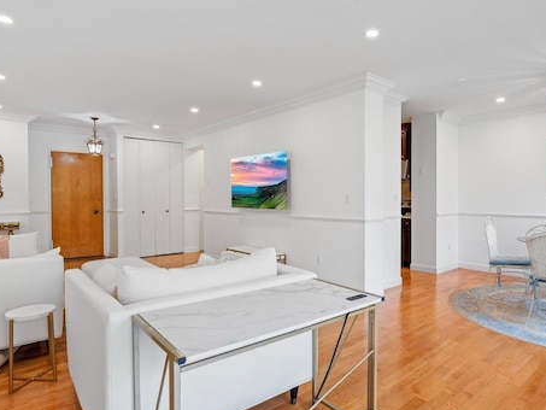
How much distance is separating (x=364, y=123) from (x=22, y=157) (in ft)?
18.6

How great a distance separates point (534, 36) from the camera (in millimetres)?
2691

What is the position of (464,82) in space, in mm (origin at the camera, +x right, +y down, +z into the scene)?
(2197, -1401, 3902)

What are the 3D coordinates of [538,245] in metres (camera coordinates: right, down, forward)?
(2.46, 0.38, 3.11)

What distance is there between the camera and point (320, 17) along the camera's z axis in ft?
8.48

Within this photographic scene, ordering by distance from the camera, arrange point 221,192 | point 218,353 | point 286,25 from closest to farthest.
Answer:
1. point 218,353
2. point 286,25
3. point 221,192

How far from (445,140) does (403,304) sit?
2.93 metres

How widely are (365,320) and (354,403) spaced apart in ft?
4.65

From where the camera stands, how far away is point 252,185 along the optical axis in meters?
5.56

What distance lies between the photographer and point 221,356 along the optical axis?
134 centimetres

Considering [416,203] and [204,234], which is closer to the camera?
[416,203]

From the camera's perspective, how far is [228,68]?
3.75 meters

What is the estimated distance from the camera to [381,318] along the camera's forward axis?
3545 mm

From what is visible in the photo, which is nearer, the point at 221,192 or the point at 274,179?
the point at 274,179

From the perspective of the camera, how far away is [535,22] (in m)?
2.47

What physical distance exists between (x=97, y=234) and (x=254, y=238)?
3783 mm

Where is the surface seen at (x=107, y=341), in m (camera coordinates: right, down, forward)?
(-0.67, 0.56, 1.59)

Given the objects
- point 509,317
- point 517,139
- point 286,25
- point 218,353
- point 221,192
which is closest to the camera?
point 218,353

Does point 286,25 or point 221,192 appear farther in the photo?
point 221,192

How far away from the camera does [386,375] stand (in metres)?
2.44

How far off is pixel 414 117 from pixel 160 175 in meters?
5.08

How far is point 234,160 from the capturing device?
5.89m

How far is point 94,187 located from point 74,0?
18.9ft
